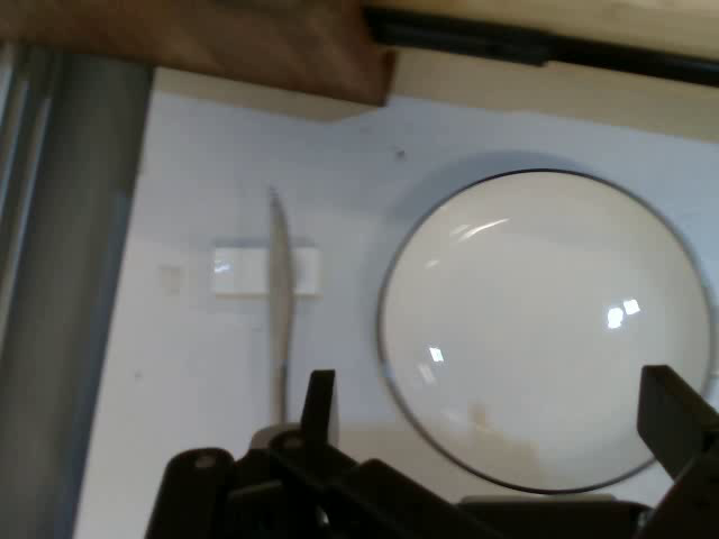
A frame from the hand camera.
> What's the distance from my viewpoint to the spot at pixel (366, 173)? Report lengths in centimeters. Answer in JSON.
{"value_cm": 44.4}
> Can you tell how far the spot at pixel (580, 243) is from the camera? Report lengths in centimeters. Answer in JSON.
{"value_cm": 40.6}
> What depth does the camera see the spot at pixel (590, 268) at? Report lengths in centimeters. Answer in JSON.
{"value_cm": 40.6}
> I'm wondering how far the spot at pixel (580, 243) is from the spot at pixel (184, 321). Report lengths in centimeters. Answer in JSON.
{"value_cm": 26.0}
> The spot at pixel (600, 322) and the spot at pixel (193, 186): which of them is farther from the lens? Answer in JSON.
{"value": "spot at pixel (193, 186)"}
